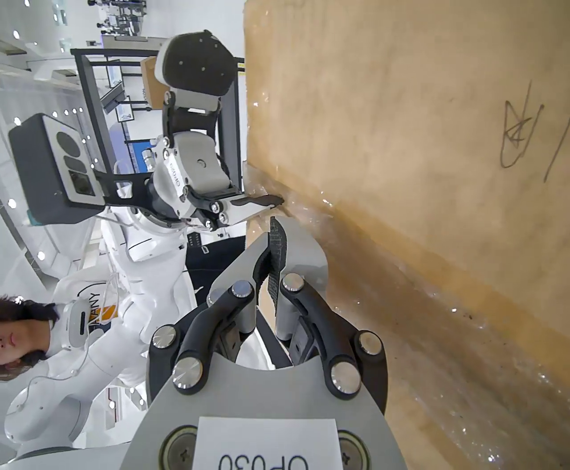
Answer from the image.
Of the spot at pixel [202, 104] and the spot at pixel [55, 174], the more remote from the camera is the spot at pixel [202, 104].
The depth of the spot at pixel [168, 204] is 21 centimetres.
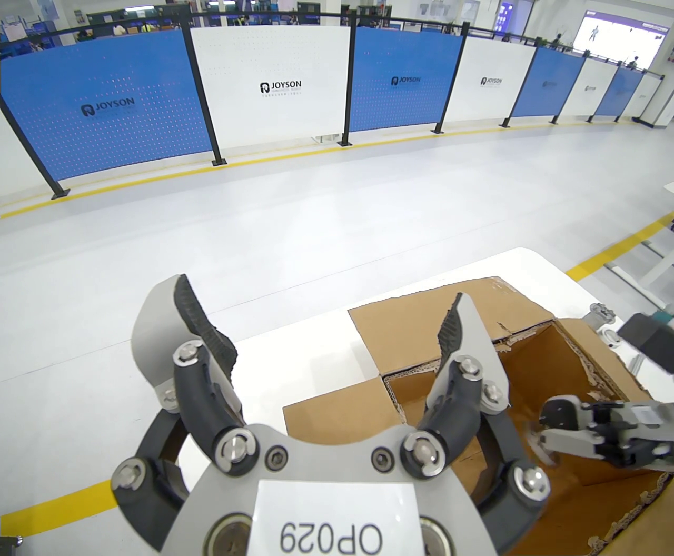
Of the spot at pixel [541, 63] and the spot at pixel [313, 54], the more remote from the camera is the spot at pixel [541, 63].
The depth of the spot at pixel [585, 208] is 220 centimetres.
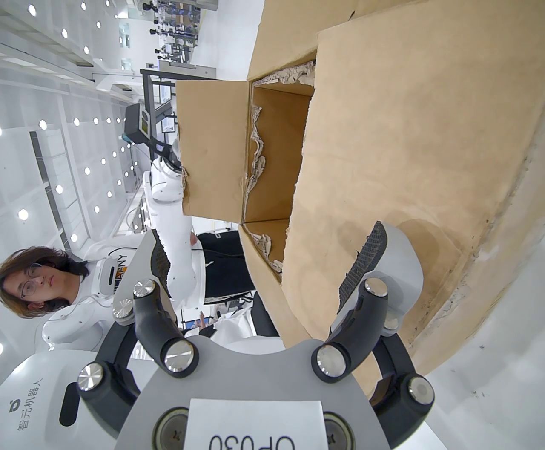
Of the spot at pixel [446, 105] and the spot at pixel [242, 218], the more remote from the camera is the spot at pixel [242, 218].
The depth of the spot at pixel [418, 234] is 10 centimetres.
